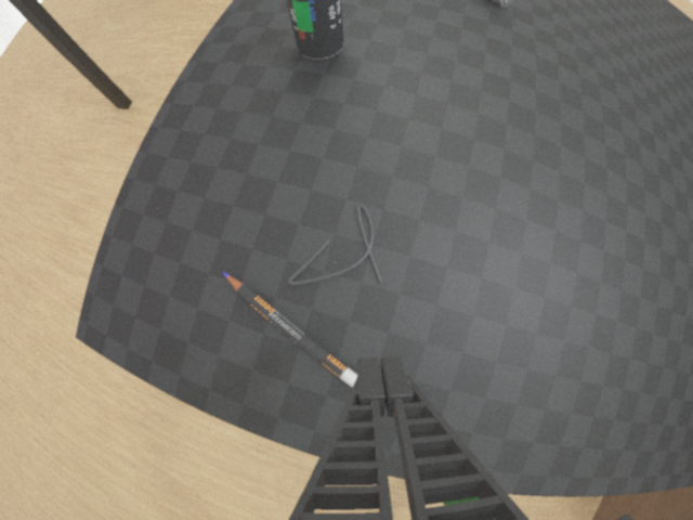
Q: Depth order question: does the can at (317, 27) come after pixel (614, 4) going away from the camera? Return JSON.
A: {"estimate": false}
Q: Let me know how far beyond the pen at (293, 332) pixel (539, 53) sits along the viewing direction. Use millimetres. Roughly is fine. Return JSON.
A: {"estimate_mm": 55}
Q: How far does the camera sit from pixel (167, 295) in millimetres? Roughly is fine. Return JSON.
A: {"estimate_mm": 280}
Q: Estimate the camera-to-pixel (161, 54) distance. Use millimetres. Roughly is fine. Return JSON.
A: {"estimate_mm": 1395}
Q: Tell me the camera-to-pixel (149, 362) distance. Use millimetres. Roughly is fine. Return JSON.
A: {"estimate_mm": 269}
